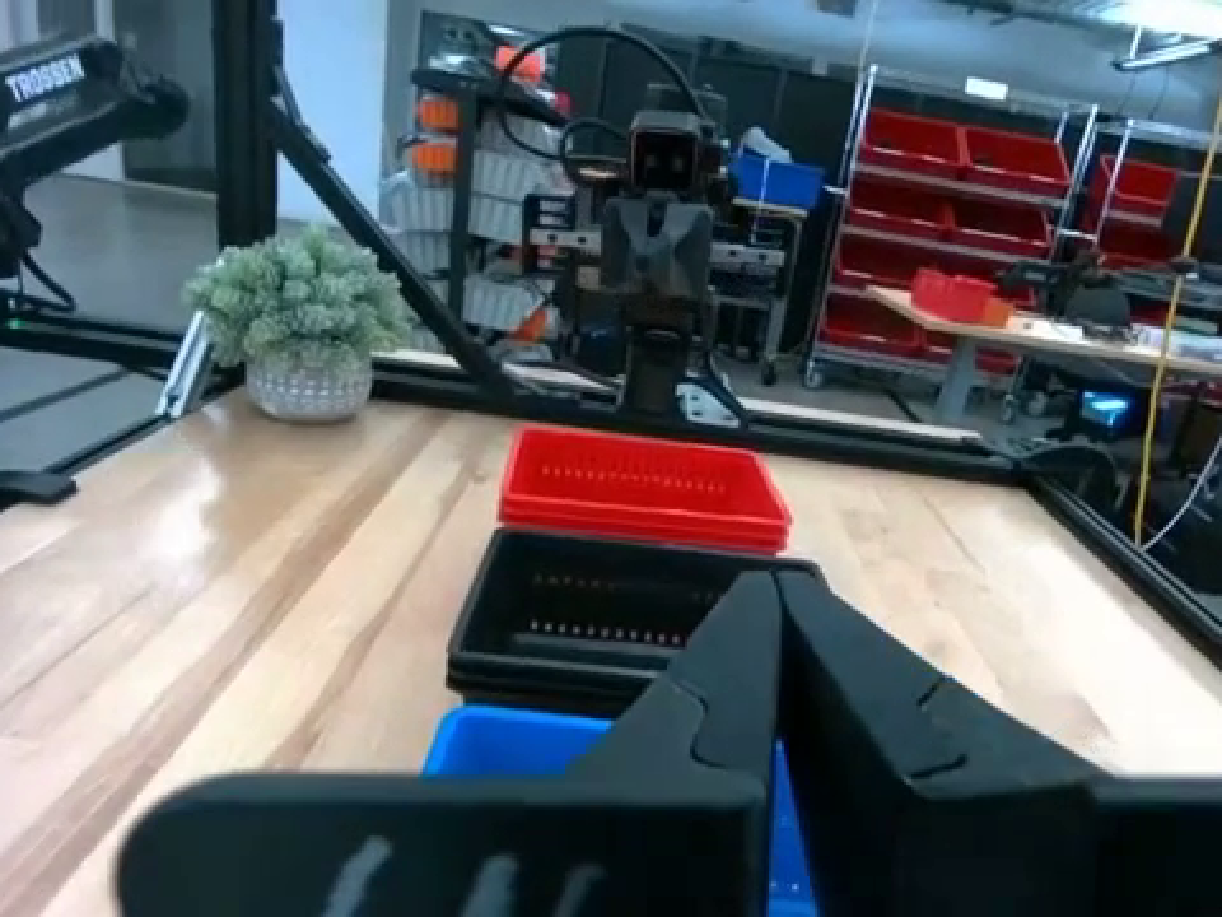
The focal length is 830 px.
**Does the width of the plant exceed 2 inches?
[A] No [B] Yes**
B

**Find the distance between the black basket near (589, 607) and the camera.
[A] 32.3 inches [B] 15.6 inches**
B

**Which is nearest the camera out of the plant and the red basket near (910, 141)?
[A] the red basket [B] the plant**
B

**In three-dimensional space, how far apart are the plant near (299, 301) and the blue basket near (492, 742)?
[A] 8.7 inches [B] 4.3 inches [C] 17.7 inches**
C

